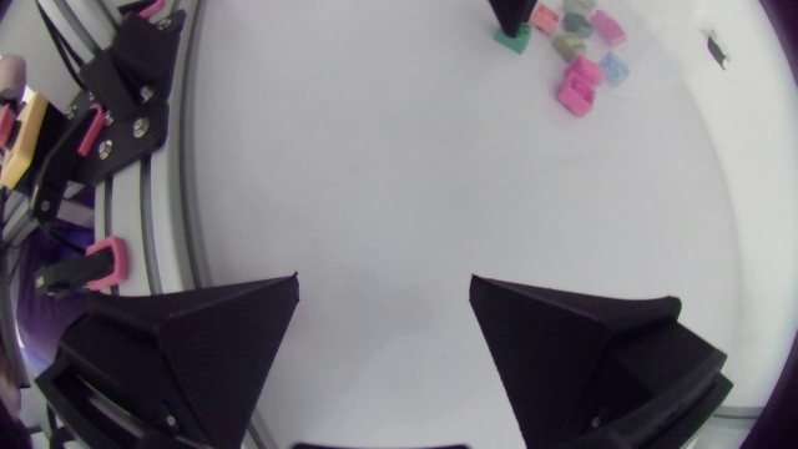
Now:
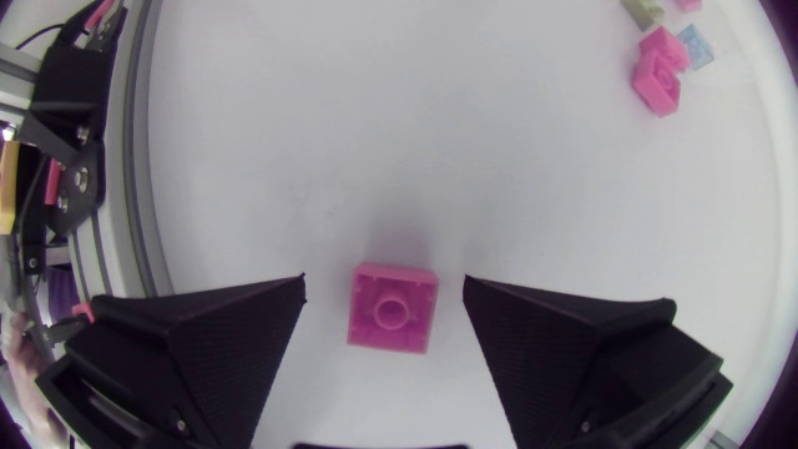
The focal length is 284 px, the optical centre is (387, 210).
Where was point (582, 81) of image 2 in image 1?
[517, 97]
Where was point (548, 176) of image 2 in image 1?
[497, 152]
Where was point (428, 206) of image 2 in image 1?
[421, 167]
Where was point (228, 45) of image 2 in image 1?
[274, 60]
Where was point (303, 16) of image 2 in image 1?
[332, 49]
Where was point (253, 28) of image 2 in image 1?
[294, 51]
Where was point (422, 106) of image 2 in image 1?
[413, 109]
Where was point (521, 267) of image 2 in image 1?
[488, 208]
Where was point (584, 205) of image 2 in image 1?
[525, 170]
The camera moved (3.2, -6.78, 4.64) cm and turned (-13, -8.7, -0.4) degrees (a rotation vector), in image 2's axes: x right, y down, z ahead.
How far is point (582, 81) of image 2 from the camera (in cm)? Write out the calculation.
In image 1: (517, 97)
Lens distortion: too large to triangulate
Depth ≈ 12.1 cm
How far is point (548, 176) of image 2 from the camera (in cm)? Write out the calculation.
In image 1: (497, 152)
Lens distortion: too large to triangulate
Depth ≈ 12.2 cm
